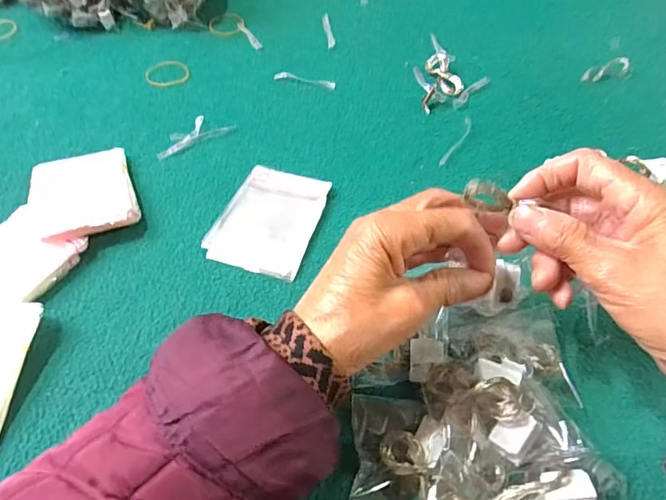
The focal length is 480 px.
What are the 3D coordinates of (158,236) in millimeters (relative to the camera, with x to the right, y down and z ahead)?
(-141, -11, 384)

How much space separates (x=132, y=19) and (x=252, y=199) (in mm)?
330

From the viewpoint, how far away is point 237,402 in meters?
0.210

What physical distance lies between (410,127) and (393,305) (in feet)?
0.855

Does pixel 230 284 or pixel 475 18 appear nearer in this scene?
pixel 230 284

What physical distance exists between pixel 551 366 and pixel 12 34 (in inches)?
26.41

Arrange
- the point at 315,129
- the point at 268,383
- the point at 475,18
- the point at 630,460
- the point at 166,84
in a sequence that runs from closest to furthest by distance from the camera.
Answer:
the point at 268,383 → the point at 630,460 → the point at 315,129 → the point at 166,84 → the point at 475,18

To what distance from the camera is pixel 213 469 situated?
20.8 cm

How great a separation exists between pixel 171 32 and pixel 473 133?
369mm

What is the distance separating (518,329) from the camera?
303 millimetres

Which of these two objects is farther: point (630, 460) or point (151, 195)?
point (151, 195)

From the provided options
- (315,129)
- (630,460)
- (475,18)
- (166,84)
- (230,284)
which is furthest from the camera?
(475,18)

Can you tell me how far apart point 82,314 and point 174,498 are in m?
0.189

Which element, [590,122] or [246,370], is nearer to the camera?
[246,370]

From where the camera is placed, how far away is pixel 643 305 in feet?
0.692

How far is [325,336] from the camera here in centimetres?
22.6

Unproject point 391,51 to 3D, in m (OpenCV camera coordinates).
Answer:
(0.063, -0.215, 0.515)

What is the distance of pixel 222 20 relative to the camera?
562 mm

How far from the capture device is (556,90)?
18.30 inches

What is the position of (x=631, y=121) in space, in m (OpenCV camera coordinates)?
(0.273, -0.117, 0.436)

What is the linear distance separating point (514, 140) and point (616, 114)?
103 mm

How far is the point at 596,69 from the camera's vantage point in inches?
18.56

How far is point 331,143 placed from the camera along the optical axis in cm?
43.8
